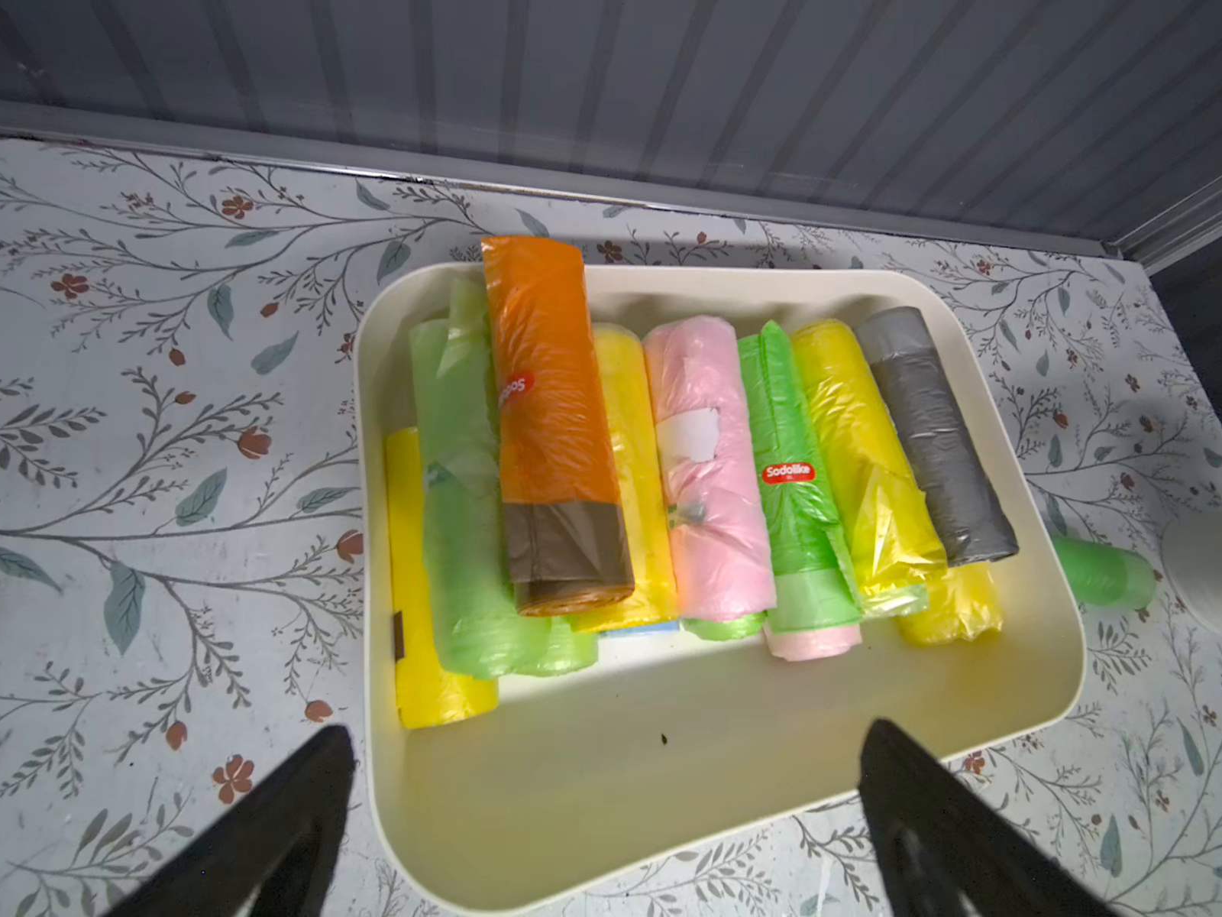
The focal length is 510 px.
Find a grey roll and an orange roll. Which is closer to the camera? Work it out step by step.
Grey roll: pixel (933, 429), depth ~ 28.6 cm
Orange roll: pixel (553, 421), depth ~ 19.3 cm
Depths: 19.3 < 28.6
Answer: orange roll
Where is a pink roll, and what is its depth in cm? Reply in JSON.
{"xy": [705, 477], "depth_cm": 23.0}
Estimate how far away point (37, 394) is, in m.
0.257
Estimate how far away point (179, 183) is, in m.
0.309
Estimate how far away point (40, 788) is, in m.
0.213
